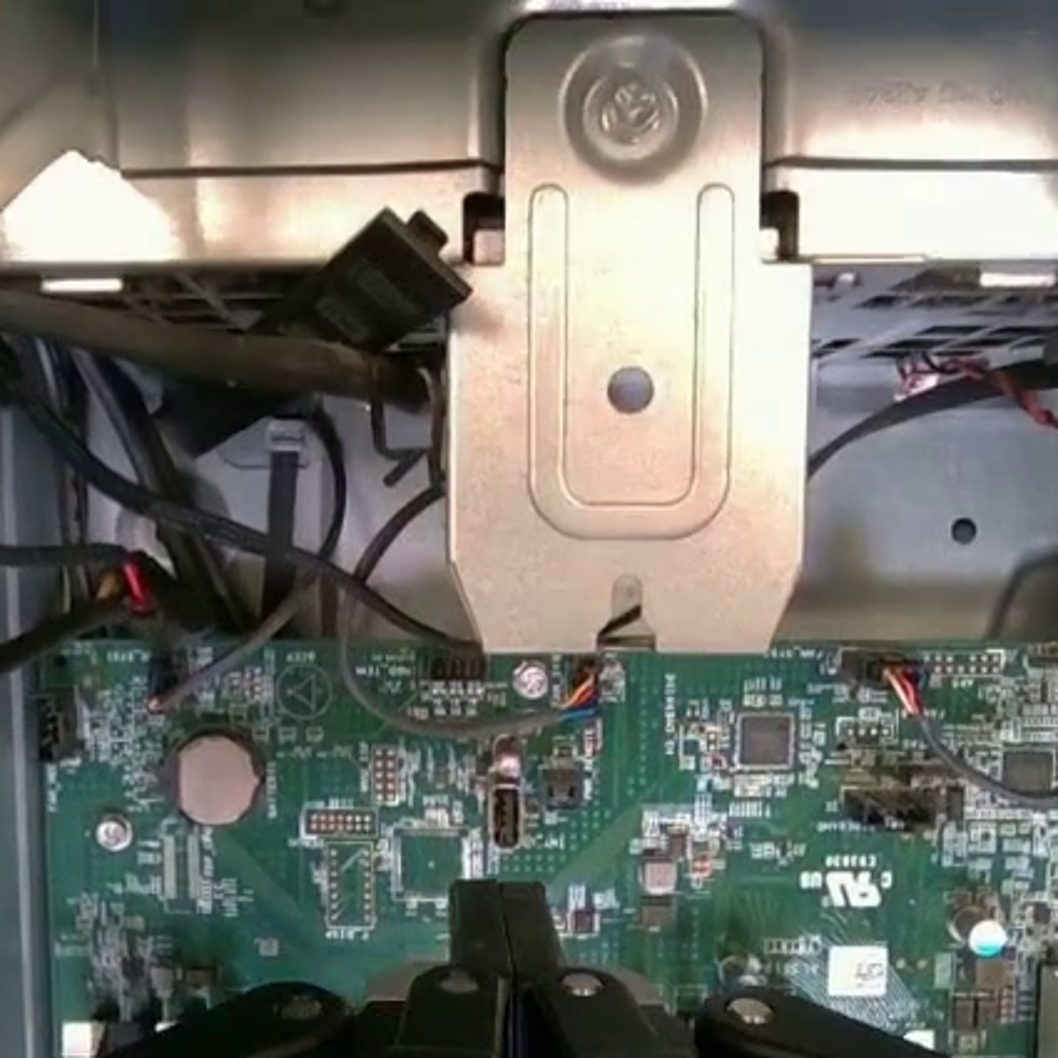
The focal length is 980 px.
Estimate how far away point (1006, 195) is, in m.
0.131
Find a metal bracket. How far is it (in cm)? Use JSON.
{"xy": [628, 446], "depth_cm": 13.2}
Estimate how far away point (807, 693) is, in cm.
21.6
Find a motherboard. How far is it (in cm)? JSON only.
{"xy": [750, 822], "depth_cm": 21.9}
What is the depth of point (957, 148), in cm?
13.0
